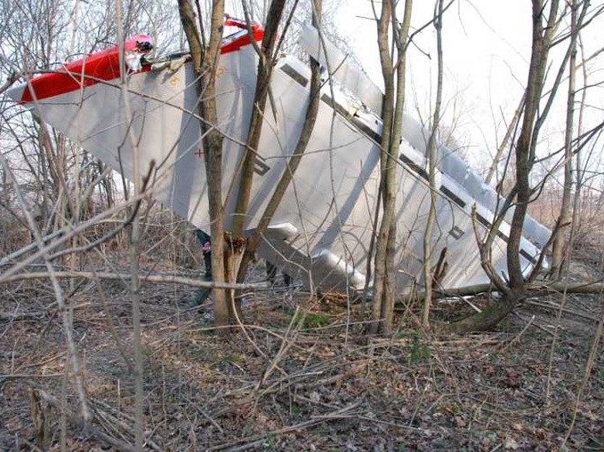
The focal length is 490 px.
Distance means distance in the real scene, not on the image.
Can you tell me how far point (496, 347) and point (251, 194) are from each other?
7.83 ft

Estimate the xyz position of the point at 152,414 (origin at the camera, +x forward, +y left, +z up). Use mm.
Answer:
(2962, 888, -1122)

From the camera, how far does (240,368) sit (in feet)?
11.7

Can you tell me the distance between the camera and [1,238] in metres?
6.30

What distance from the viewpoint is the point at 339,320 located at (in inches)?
172

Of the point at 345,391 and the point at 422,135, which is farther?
the point at 422,135

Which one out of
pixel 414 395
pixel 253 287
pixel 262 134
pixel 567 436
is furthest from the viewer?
pixel 262 134

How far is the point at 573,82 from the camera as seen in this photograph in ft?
16.9

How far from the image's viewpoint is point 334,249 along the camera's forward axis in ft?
14.9

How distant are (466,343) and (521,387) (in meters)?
0.59

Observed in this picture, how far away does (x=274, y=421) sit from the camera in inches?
117

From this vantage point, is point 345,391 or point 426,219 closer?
point 345,391

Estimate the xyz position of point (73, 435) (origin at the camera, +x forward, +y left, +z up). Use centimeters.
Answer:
(269, 123, -113)

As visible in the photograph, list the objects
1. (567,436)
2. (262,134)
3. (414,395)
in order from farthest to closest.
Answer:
1. (262,134)
2. (414,395)
3. (567,436)

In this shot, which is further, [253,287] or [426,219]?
[426,219]

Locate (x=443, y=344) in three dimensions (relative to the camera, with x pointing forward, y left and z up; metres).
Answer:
(3.92, -1.13, -0.95)

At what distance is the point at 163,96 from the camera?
3.90 meters

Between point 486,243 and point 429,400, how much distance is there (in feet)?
4.46

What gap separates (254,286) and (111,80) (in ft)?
9.67

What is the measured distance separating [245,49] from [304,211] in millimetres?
1428

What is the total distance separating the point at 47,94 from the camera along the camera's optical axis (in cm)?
392

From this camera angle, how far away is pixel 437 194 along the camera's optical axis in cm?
410

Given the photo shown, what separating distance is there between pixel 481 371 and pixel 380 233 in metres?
1.28
